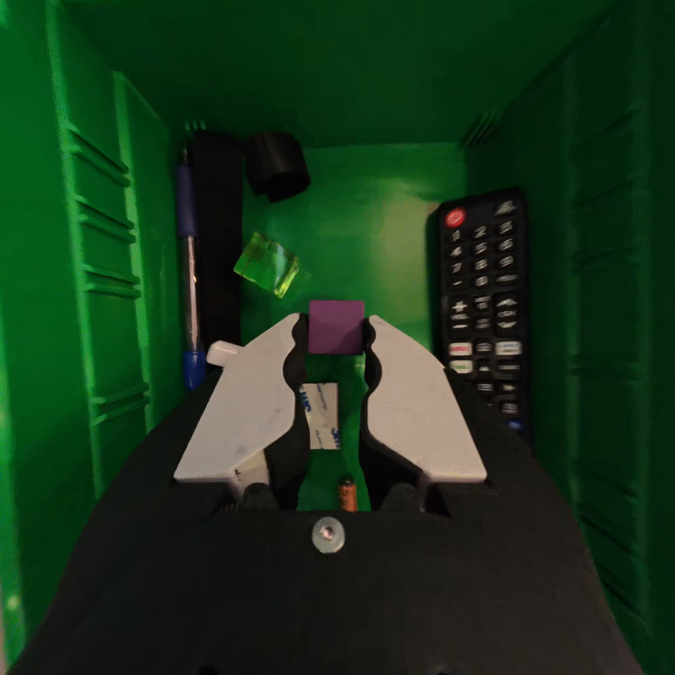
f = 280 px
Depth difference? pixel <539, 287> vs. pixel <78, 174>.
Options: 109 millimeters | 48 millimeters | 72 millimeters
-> 48 millimeters
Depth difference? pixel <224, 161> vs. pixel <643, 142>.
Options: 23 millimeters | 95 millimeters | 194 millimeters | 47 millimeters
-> 47 millimeters
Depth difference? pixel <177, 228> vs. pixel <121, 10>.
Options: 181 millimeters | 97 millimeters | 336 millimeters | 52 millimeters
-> 52 millimeters
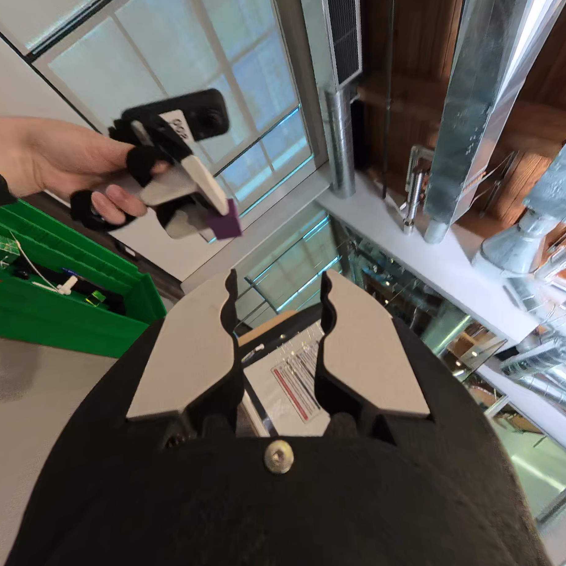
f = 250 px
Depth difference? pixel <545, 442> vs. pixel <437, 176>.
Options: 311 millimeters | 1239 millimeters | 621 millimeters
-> 1239 millimeters
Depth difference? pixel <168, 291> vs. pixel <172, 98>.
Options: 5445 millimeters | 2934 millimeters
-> 2934 millimeters
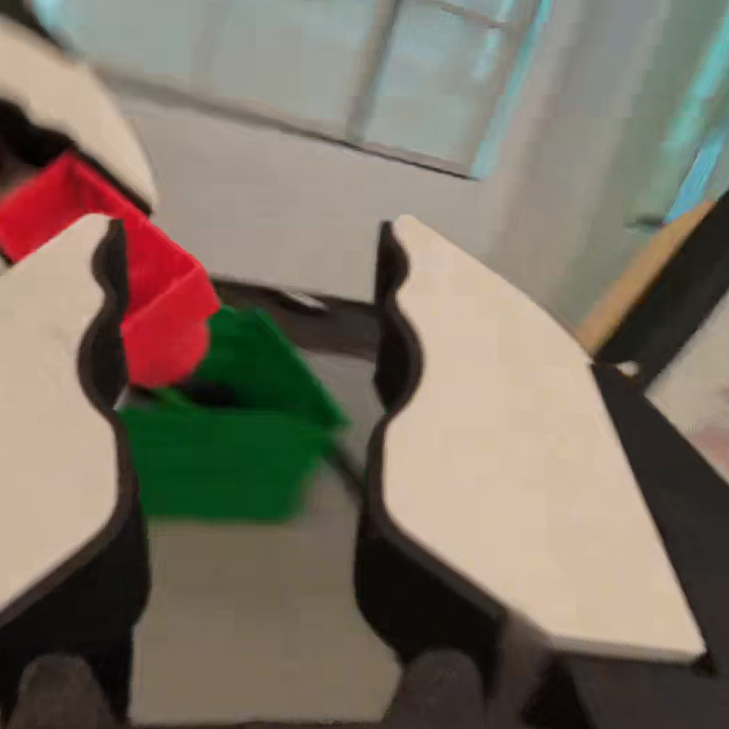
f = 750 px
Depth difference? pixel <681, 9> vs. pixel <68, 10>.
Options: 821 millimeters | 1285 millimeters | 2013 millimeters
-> 821 millimeters
